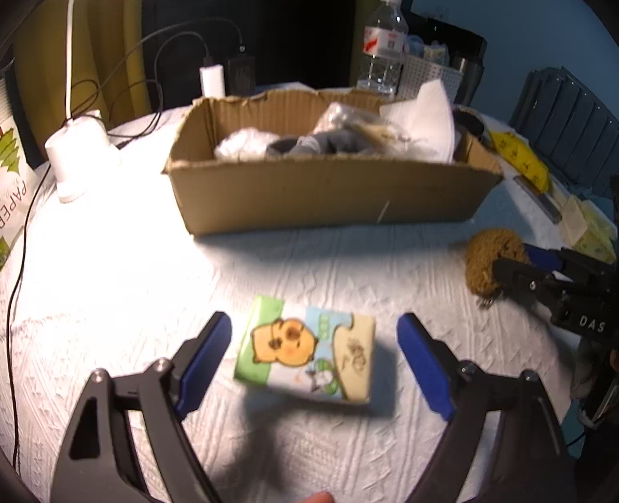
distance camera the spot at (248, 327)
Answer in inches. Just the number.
4.3
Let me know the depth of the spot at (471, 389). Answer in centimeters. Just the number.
5.7
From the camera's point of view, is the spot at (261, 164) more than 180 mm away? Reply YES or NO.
NO
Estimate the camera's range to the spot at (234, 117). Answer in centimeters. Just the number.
20.5
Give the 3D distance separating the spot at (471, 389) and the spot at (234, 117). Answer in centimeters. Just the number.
26.1
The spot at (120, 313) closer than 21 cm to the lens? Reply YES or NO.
YES
